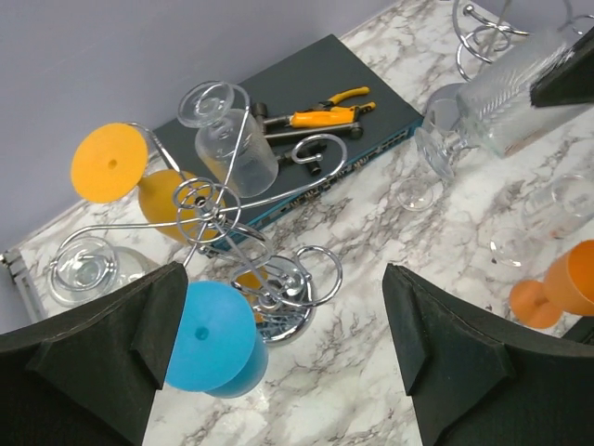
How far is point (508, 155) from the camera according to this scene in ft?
0.920

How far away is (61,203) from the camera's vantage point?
707 mm

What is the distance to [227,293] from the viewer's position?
0.265m

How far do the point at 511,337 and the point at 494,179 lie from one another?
2.169 feet

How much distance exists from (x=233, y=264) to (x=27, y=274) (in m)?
0.393

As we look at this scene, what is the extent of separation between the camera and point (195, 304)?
0.262m

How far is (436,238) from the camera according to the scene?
2.022 feet

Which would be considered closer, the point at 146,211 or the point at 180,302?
the point at 180,302

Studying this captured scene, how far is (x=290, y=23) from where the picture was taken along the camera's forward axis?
0.732 meters

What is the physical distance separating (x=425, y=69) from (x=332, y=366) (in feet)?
2.066

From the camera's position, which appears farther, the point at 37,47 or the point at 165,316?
the point at 37,47

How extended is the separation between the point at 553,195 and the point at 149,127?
2.289ft

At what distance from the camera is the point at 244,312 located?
26.0 cm

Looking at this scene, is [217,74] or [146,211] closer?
[146,211]

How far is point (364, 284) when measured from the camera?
596mm

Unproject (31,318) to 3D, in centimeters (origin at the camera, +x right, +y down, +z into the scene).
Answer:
(-47.9, 16.1, 64.0)

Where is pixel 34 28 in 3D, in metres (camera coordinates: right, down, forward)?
(-0.359, -0.269, 0.487)

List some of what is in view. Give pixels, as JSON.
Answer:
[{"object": "blue glass", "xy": [212, 334]}, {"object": "orange glass", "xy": [172, 200]}]
